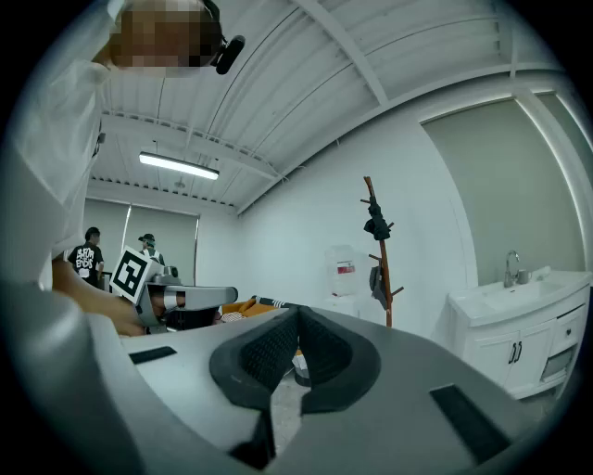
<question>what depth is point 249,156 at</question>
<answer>Somewhere near 2.004m.</answer>
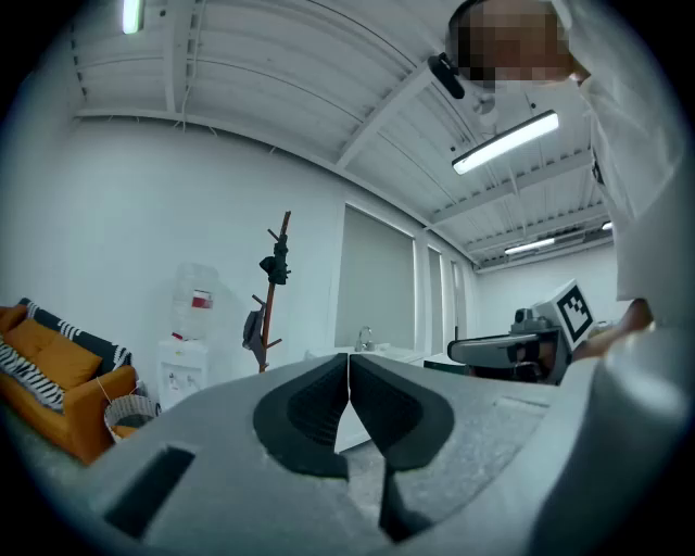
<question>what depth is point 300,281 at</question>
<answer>Somewhere near 1.423m.</answer>
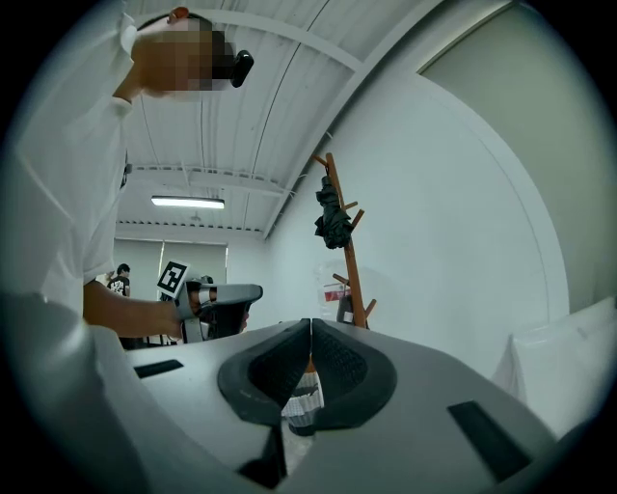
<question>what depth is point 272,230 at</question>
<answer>Somewhere near 3.490m.</answer>
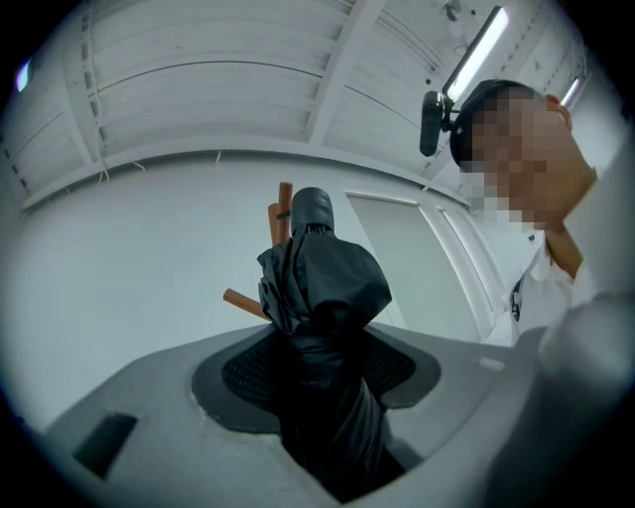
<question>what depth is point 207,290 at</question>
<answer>Somewhere near 0.541m.</answer>
